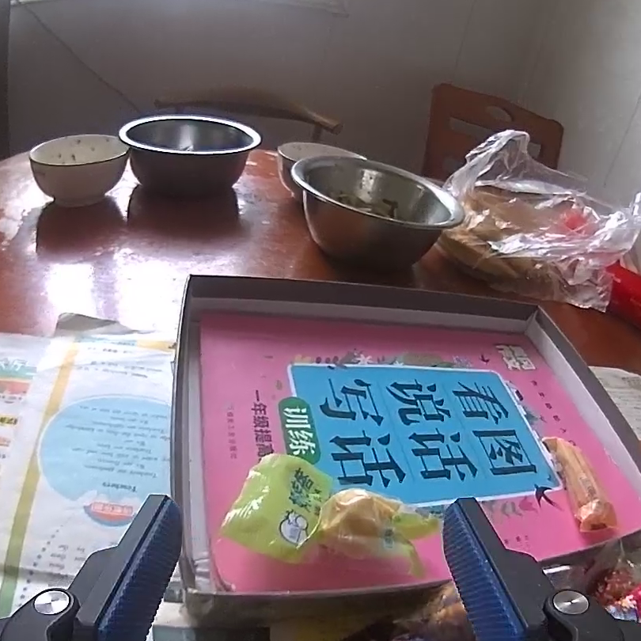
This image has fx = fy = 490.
quick one: does the green packet near column 284, row 509 move right or left to get to the orange bar? right
Keeping the orange bar where it is, which way must the yellow packet near column 375, row 525 be moved to reach it, right or left? right
If the robot picked up the shallow grey box near column 367, row 299 and carried it over to the ceramic bowl near column 80, row 168, would it move up or down in the image? up
